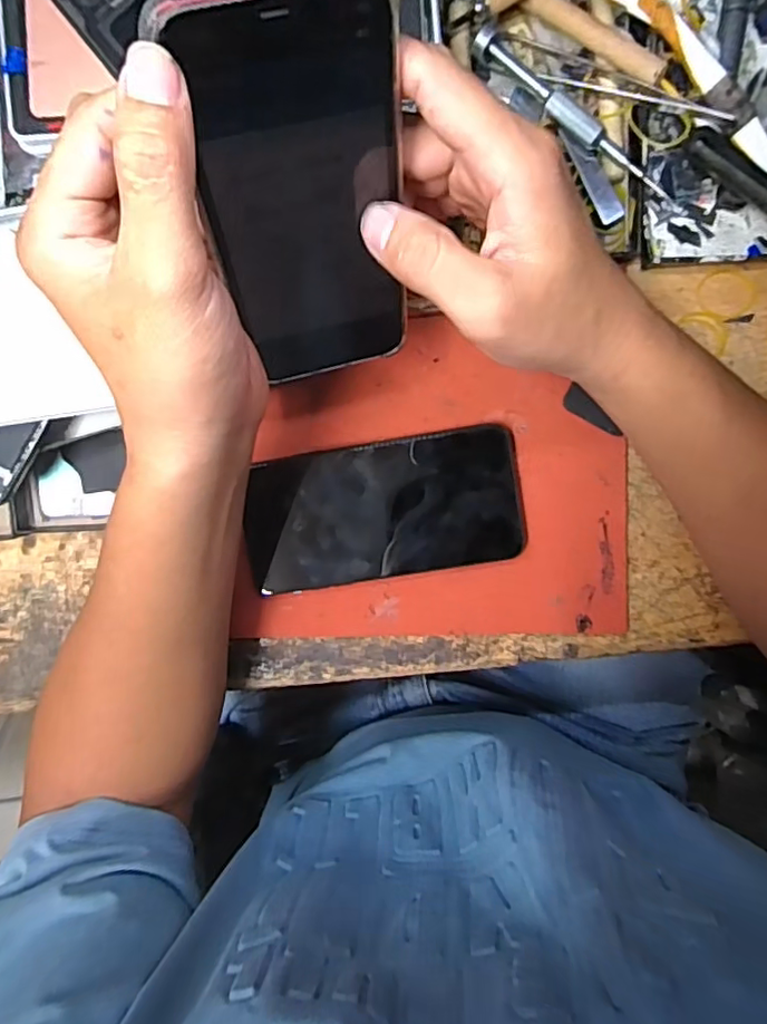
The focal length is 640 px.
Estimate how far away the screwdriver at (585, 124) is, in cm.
32.6
